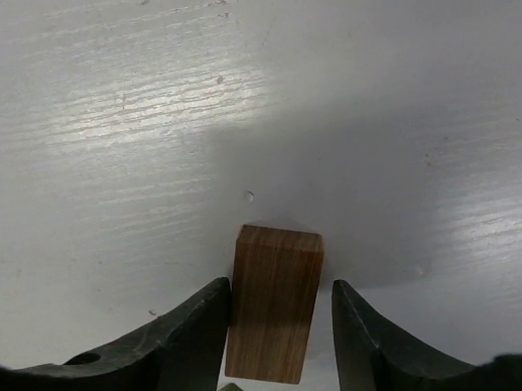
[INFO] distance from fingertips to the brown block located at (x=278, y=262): 19 mm
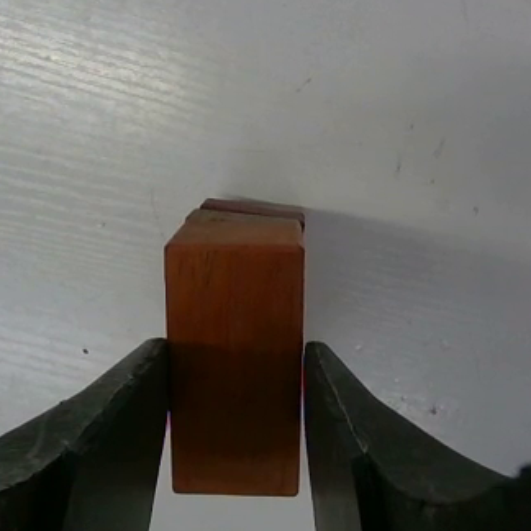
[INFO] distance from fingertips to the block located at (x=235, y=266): 24 mm
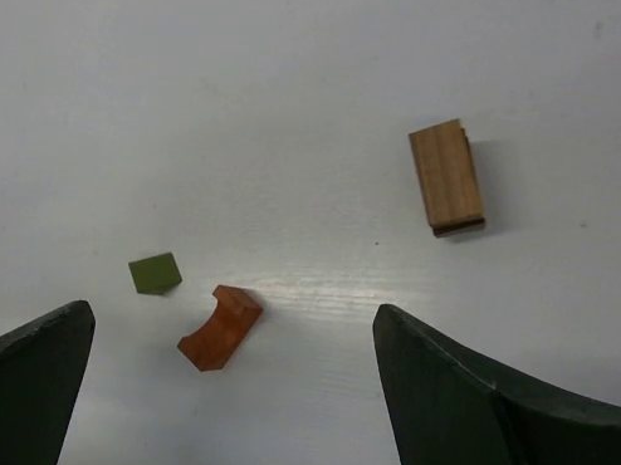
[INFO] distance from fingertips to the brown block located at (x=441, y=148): 197 mm
